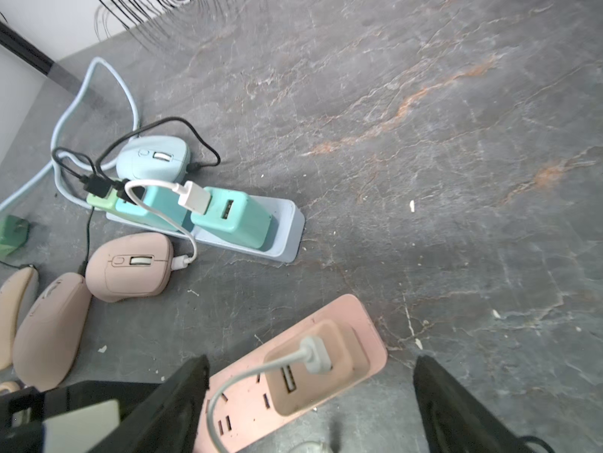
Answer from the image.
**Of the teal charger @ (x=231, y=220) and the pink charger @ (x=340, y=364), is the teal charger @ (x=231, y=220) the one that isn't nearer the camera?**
yes

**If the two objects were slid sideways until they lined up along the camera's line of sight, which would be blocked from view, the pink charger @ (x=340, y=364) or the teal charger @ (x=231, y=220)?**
the teal charger

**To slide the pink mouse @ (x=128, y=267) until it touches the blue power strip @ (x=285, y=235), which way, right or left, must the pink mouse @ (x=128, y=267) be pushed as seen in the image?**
right

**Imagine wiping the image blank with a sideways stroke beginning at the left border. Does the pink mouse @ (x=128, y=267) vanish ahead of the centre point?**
yes

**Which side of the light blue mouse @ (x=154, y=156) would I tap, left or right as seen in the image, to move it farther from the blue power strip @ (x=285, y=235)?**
right

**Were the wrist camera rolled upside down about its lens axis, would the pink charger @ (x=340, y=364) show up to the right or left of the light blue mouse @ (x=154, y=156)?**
left

